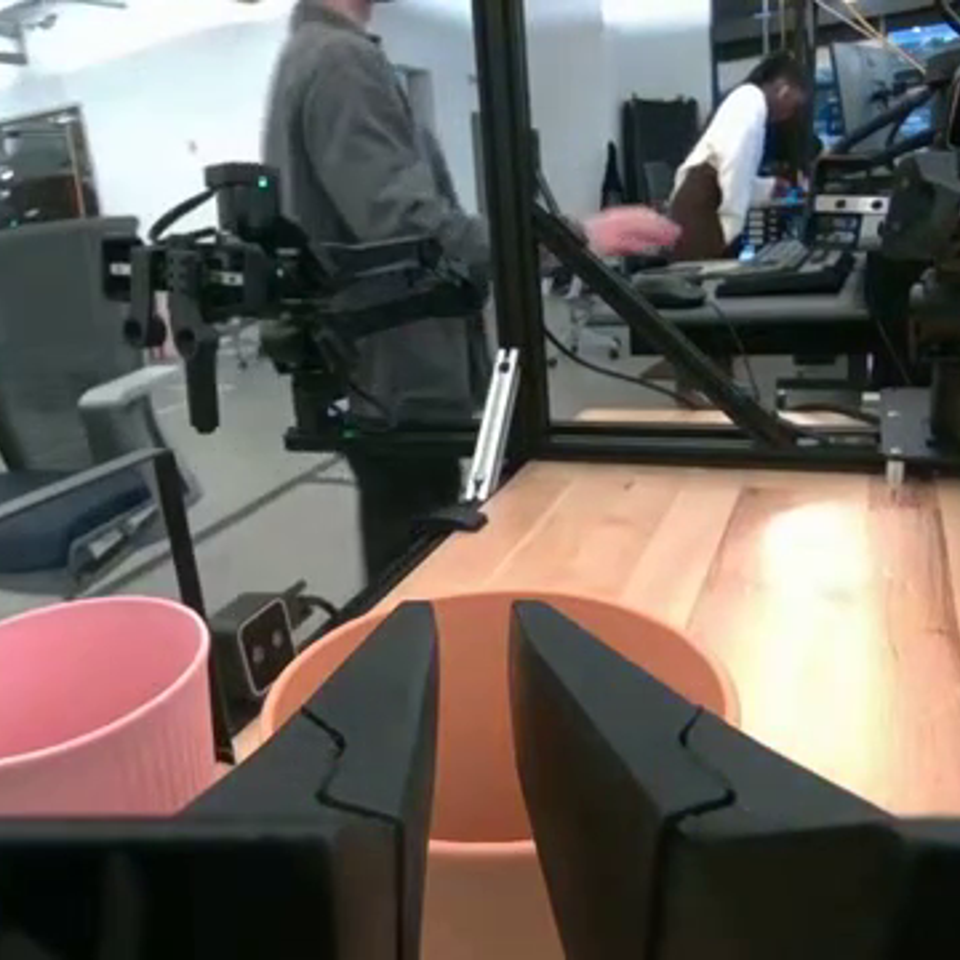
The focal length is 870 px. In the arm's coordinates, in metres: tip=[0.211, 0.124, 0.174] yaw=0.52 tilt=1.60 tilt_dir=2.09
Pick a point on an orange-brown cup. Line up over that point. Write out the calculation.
Orange-brown cup: at (478, 726)
Spot straight below the gripper: (505, 848)
Gap right in the image ≈ 0.000 m
Gap up in the image ≈ 0.074 m
Image right, in the arm's axes = (cos(yaw), sin(yaw)) = (cos(0.52), sin(0.52)) = (0.868, 0.497)
Image up, in the arm's axes = (-sin(yaw), cos(yaw)) = (-0.497, 0.868)
Move = gap right × image right + gap up × image up = 0.000 × (0.868, 0.497) + 0.074 × (-0.497, 0.868) = (-0.037, 0.064) m
Goal = tip + move = (0.211, 0.124) + (-0.037, 0.064) = (0.174, 0.188) m
Distance to move = √((-0.037)² + 0.064²) = 0.074 m
Lined up to begin with (within 0.02 m)? 0.074 ≥ 0.02, so no
